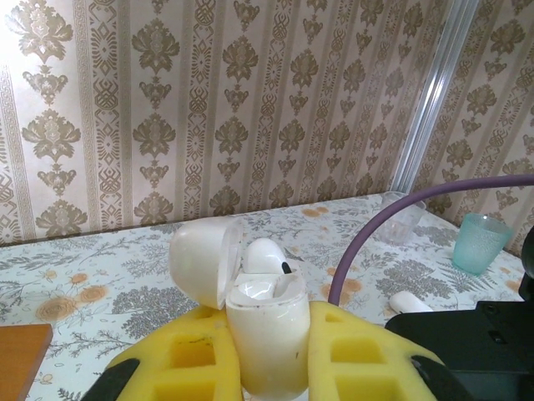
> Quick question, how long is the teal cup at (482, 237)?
approx. 11.1 cm
